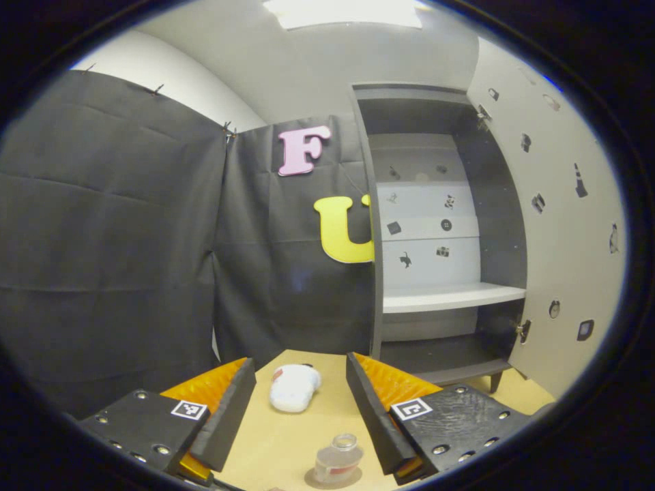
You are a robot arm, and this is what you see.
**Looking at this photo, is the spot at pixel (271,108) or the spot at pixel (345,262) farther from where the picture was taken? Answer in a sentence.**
I think the spot at pixel (271,108).

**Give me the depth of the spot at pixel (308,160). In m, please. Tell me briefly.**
Somewhere near 1.125 m.

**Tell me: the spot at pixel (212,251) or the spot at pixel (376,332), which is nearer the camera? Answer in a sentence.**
It looks like the spot at pixel (376,332) is nearer.

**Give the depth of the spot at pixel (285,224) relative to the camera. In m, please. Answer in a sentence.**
I'd say 1.071 m.

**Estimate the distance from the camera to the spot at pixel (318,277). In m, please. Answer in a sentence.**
The depth is 0.997 m.

